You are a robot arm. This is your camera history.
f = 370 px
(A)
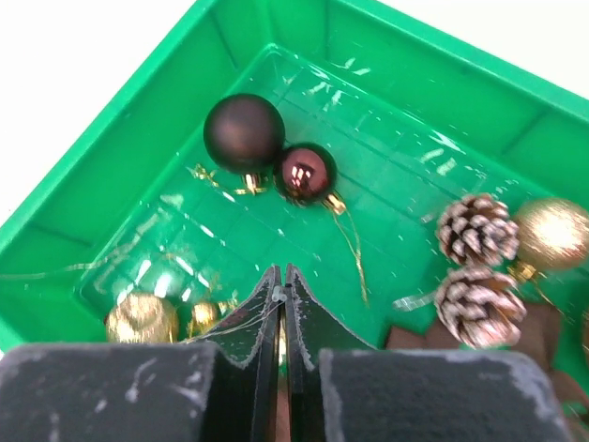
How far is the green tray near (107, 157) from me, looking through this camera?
The distance between the lens and the green tray near (107, 157) is 7.9 inches.

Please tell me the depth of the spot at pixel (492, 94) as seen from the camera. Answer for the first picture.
The distance between the camera and the spot at pixel (492, 94) comes out to 7.1 inches.

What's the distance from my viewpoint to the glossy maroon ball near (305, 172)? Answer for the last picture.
The glossy maroon ball near (305, 172) appears at a camera distance of 7.9 inches.

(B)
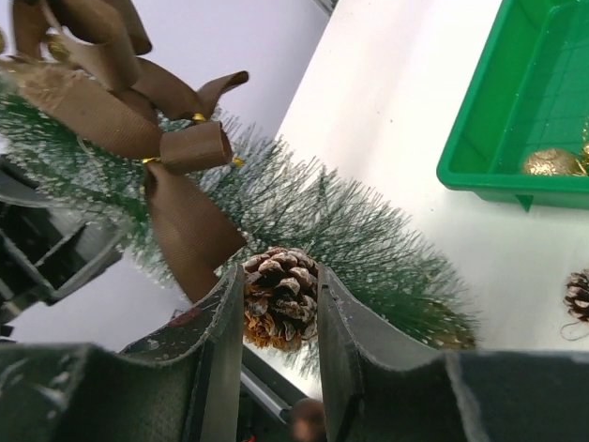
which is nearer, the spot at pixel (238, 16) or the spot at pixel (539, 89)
For the spot at pixel (238, 16) versus the spot at pixel (539, 89), closer to the camera is the spot at pixel (539, 89).

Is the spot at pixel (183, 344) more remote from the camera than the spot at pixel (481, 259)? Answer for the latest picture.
No.

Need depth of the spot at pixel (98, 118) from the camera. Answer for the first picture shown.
Looking through the camera, the spot at pixel (98, 118) is about 7.5 inches away.

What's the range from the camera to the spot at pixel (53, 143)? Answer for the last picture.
Seen from the camera, the spot at pixel (53, 143) lies at a depth of 7.3 inches.

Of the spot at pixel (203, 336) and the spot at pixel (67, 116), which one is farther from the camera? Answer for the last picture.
Seen from the camera, of the spot at pixel (67, 116) and the spot at pixel (203, 336) the further one is the spot at pixel (67, 116).

